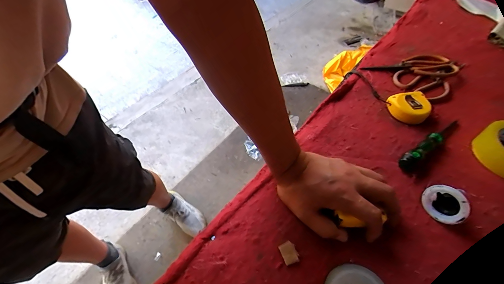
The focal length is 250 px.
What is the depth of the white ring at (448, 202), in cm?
35.3
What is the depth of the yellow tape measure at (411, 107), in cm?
49.1
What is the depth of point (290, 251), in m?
0.32
